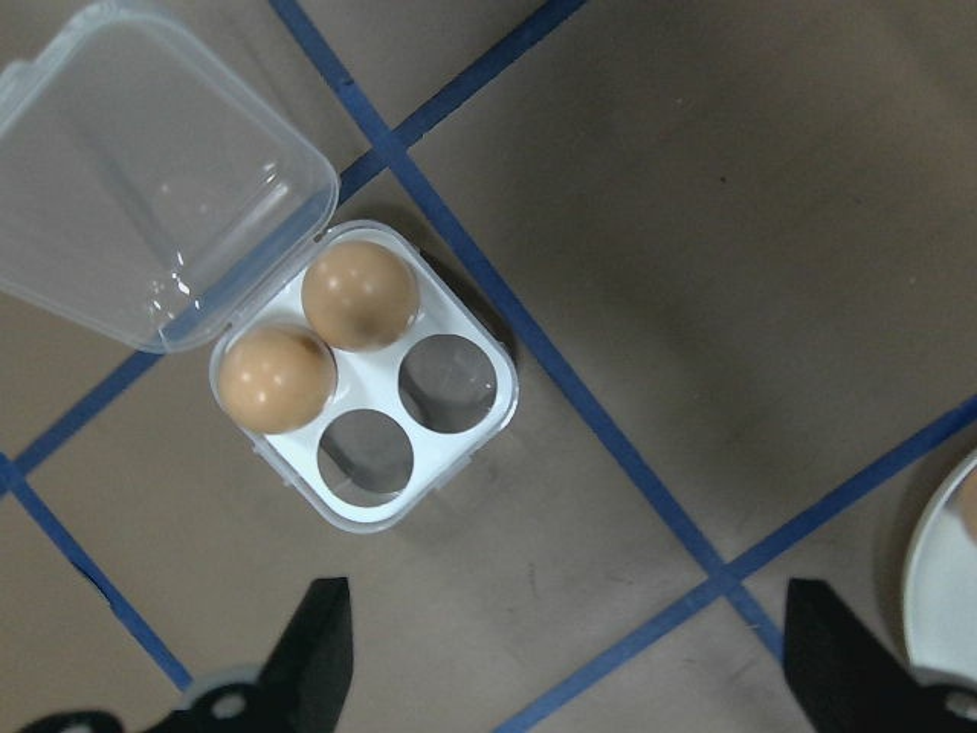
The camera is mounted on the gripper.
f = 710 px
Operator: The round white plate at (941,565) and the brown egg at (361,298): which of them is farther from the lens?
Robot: The round white plate.
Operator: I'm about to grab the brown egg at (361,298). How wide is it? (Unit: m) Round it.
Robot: 0.04 metres.
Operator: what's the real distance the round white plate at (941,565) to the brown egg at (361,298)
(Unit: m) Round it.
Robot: 0.26 metres.
